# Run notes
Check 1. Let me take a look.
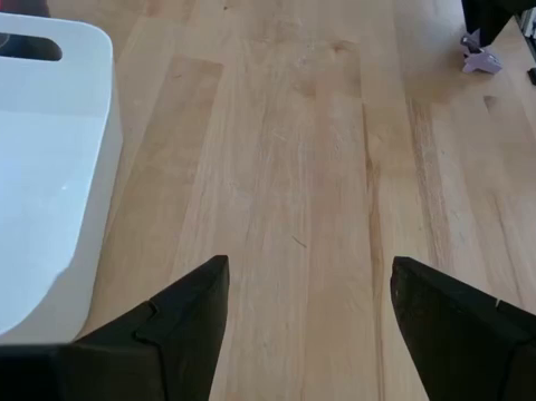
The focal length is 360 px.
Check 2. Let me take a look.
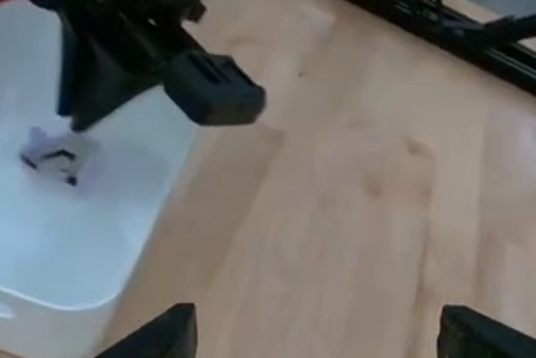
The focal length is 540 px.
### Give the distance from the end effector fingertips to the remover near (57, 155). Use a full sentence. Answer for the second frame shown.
From the end effector fingertips to the remover near (57, 155) it is 29.3 centimetres.

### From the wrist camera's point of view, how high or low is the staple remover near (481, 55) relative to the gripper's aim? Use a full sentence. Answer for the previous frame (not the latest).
In the tool frame, the up-or-down offset from the tool line to the staple remover near (481, 55) is 7.5 centimetres up.

